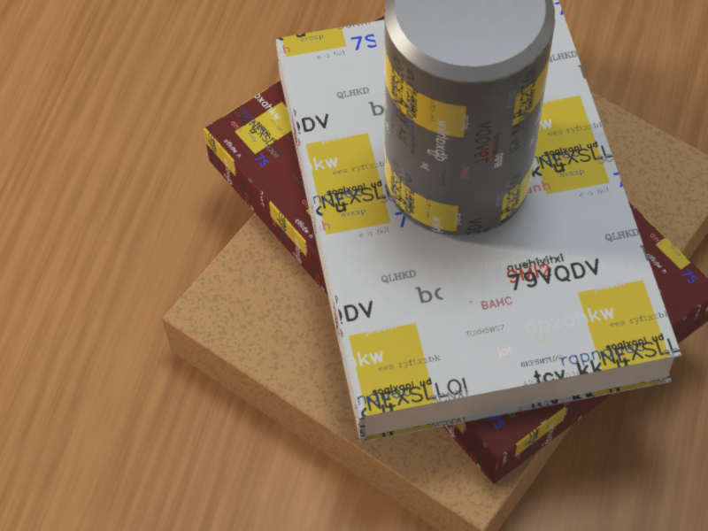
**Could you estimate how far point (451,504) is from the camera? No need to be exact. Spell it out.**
sixty-six centimetres

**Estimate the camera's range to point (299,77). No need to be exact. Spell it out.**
seventy-one centimetres

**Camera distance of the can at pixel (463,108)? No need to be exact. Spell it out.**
fifty-eight centimetres

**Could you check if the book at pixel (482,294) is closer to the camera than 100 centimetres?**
yes

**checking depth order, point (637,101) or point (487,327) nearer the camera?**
point (487,327)

